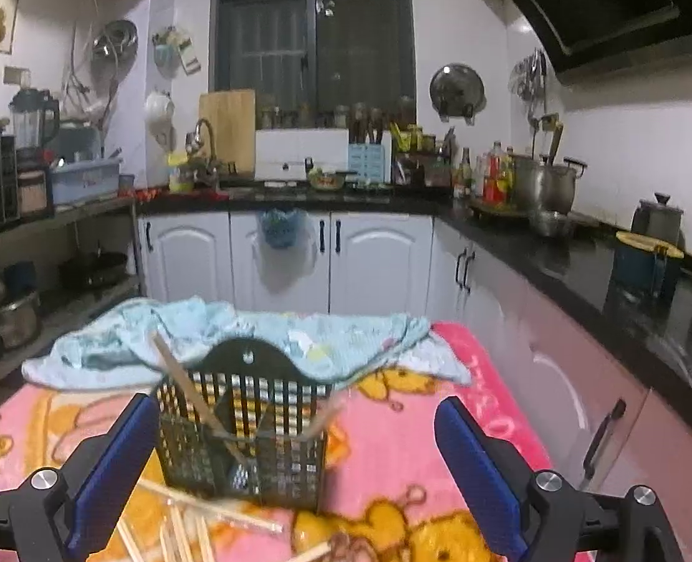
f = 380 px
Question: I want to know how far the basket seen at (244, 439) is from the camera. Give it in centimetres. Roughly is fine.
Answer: ~31 cm

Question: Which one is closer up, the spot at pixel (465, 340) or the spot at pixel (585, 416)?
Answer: the spot at pixel (585, 416)

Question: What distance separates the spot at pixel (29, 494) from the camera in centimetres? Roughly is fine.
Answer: ~5 cm

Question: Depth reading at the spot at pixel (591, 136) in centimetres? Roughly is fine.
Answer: ~115 cm

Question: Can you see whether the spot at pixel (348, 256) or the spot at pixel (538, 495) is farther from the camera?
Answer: the spot at pixel (348, 256)

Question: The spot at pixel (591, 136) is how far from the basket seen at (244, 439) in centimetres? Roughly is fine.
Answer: ~149 cm

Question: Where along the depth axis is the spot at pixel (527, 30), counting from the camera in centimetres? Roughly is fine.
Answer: ~148 cm

